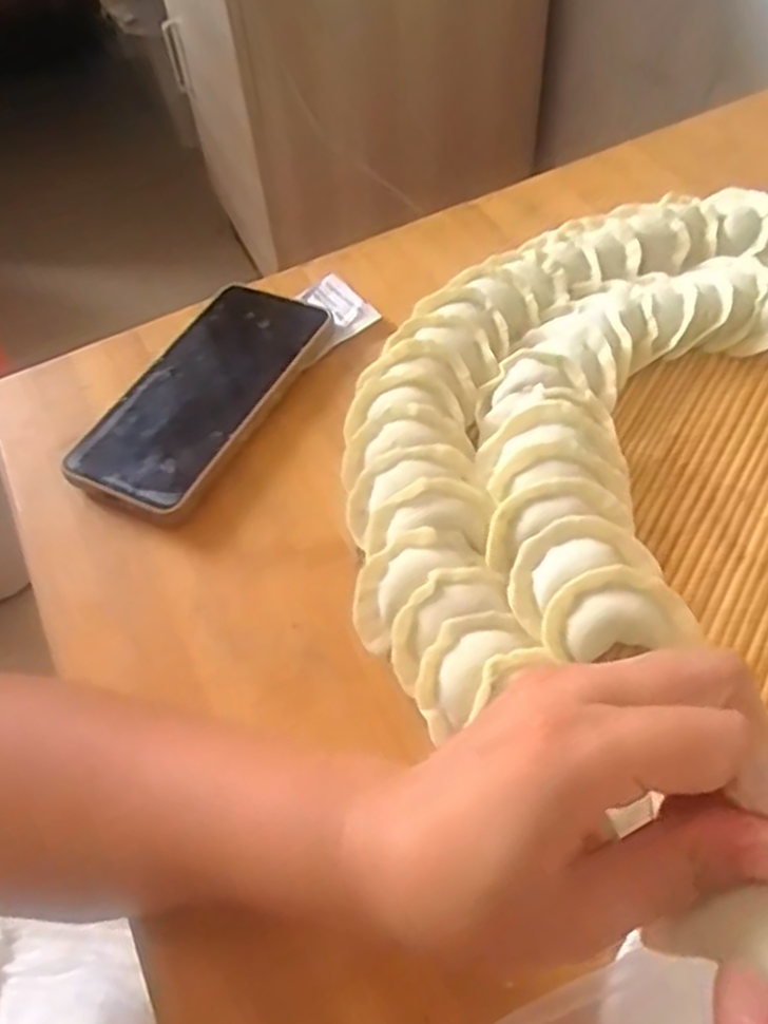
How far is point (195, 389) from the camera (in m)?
0.445
